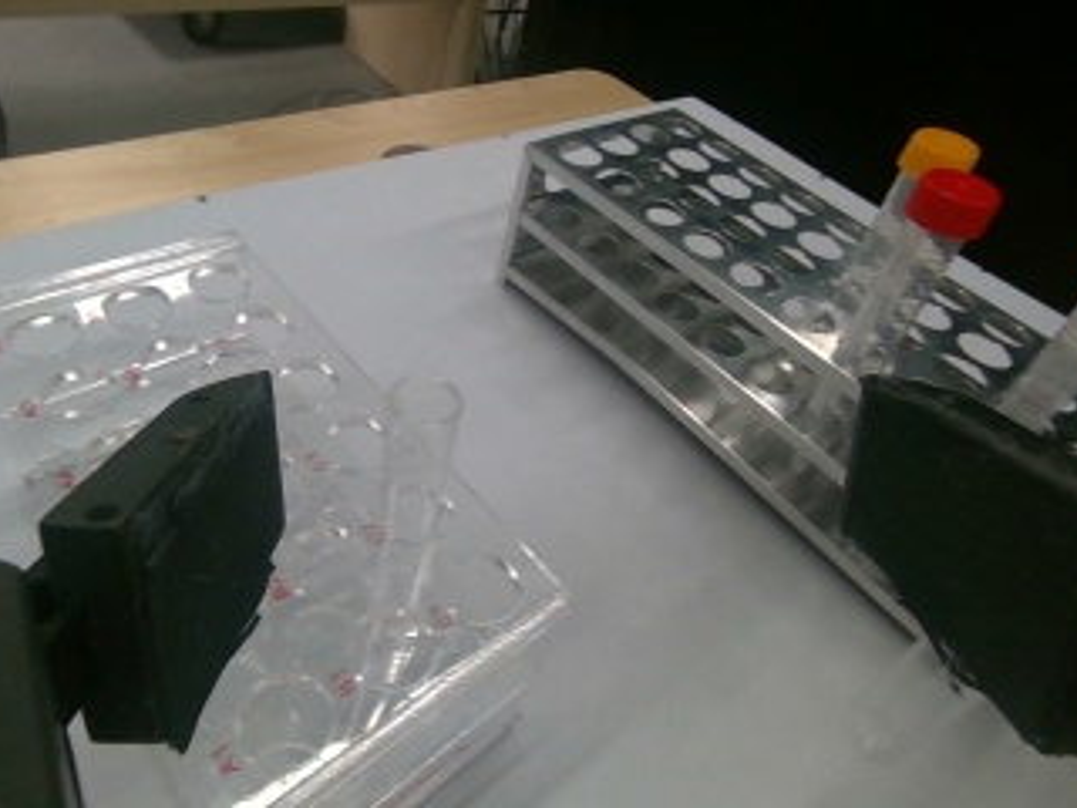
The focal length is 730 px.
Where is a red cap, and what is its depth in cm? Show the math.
Location: (957, 200)
Opposite edges: (919, 186), (988, 220)
Size in the image = sqrt((988 - 919)**2 + (220 - 186)**2) = 77 px
Actual size ~ 2.0 cm
Distance from the camera = focal length * actual size / size in the image = 730 * 2.0 / 77 = 19.0 cm
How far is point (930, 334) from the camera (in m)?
0.258
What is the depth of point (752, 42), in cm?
110.4
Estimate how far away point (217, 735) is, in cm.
13.0
